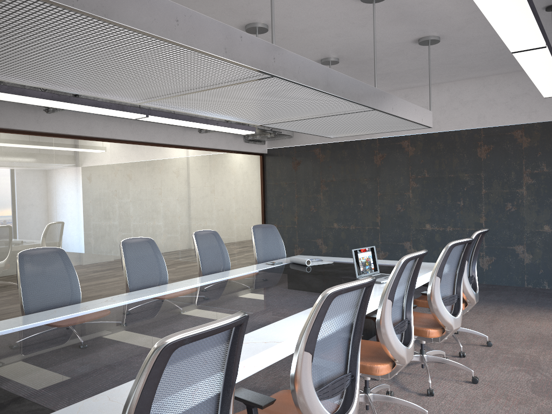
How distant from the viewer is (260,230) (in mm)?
6118

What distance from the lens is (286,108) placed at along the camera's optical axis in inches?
168

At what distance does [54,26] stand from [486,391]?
3.72 m

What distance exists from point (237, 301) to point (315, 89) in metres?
1.67

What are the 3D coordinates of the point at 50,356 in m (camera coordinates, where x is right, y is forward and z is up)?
(-1.15, 2.44, -0.76)

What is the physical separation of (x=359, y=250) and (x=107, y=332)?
7.77ft

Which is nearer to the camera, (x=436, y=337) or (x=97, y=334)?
(x=97, y=334)

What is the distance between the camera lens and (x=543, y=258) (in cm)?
731

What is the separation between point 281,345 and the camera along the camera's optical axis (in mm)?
2534

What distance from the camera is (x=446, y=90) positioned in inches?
316

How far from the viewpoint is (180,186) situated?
8291 millimetres

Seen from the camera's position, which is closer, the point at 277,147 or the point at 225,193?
the point at 225,193

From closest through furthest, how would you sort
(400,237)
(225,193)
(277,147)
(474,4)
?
1. (474,4)
2. (400,237)
3. (225,193)
4. (277,147)

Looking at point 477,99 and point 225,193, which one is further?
point 225,193

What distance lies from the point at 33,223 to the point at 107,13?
491 centimetres

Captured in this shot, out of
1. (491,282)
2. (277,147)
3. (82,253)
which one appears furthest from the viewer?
(277,147)

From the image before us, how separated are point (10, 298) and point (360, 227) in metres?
5.83

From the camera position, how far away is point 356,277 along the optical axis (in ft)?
14.6

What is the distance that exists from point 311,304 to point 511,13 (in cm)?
217

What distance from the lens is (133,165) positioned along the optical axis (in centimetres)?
747

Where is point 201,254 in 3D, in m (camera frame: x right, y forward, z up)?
(-0.81, 5.17, -0.51)

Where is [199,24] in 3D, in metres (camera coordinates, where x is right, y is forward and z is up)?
(-0.39, 2.47, 0.94)

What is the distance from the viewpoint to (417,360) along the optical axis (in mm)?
3967
